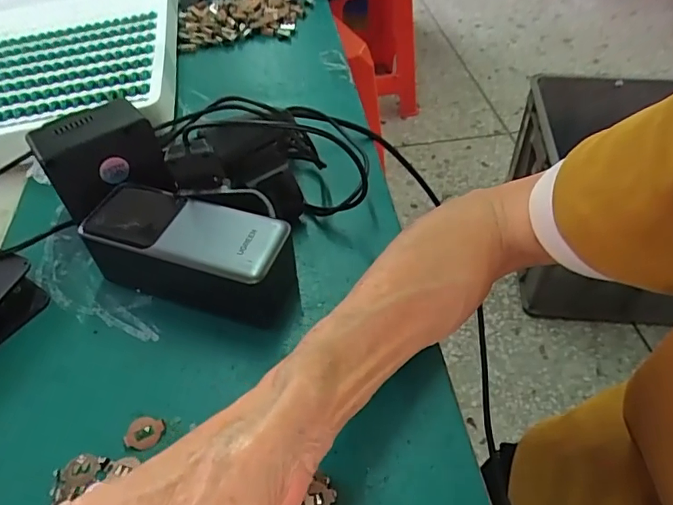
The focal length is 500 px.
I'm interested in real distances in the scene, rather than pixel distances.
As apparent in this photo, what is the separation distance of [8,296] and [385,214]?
0.266 m

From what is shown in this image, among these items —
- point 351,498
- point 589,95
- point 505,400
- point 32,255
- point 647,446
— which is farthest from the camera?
point 589,95

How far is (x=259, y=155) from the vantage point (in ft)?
1.241

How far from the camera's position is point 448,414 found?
287 mm

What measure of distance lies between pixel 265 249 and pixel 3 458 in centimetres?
17.9

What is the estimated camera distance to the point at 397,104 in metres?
1.908

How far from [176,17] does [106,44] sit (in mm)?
121

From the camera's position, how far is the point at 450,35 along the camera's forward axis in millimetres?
2498

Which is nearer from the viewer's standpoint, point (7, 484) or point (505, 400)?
point (7, 484)

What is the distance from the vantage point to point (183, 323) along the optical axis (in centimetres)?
32.8

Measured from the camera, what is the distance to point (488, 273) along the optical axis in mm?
304

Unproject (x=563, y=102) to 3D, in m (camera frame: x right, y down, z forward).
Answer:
(0.560, -0.371, 1.237)

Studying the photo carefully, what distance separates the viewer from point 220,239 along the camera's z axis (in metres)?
0.309

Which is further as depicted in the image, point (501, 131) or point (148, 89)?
point (501, 131)

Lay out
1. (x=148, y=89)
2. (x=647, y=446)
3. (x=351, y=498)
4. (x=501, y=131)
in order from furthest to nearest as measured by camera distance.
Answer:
(x=501, y=131) → (x=148, y=89) → (x=647, y=446) → (x=351, y=498)

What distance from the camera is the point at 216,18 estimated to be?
23.87 inches

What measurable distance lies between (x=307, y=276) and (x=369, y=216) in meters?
0.076

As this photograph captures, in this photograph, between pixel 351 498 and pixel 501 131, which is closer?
pixel 351 498

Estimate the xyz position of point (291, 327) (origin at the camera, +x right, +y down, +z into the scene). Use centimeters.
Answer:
(-2.9, 4.8, 32.3)

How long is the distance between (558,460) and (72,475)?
0.322 meters

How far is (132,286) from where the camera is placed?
1.120ft

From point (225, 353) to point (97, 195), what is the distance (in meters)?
0.151

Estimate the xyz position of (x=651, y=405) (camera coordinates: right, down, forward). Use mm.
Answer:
(187, 91, 297)
